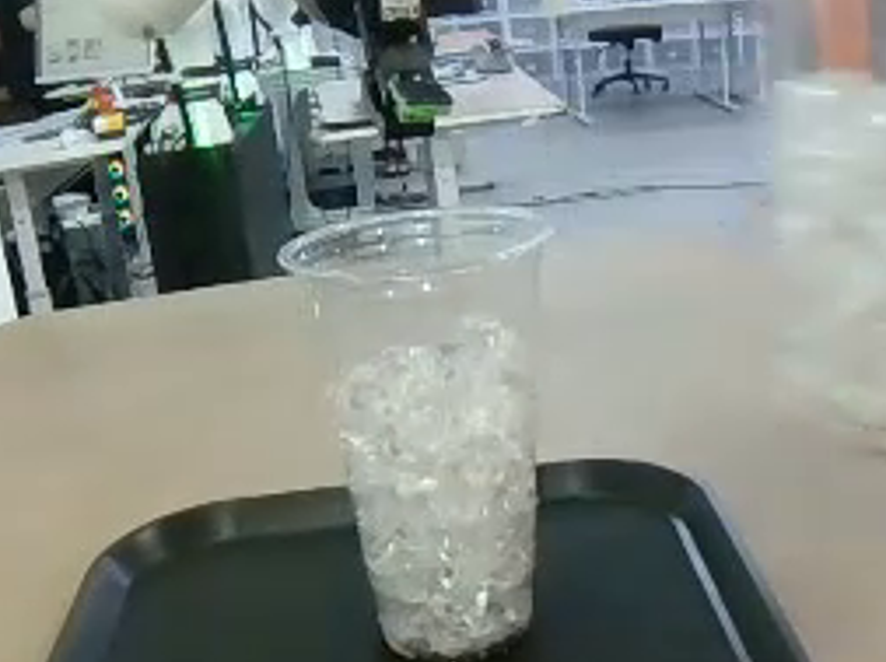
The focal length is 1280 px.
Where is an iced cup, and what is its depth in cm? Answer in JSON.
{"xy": [425, 295], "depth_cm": 38.9}
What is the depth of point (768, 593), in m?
0.408
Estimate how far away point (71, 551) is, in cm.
56.5
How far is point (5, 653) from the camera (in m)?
0.483
